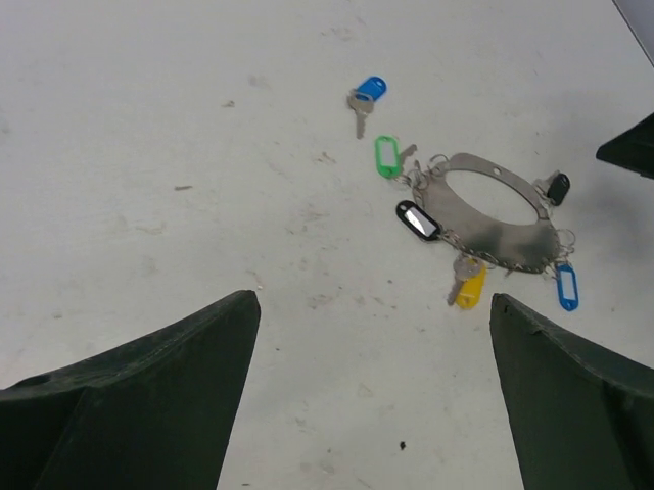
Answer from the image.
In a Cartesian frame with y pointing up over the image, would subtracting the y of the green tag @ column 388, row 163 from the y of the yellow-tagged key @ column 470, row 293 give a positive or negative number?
Negative.
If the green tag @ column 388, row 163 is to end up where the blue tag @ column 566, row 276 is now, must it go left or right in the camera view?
Right.
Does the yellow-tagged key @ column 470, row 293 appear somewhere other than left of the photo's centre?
Yes.
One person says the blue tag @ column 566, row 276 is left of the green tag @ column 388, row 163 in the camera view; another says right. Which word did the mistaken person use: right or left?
Left.
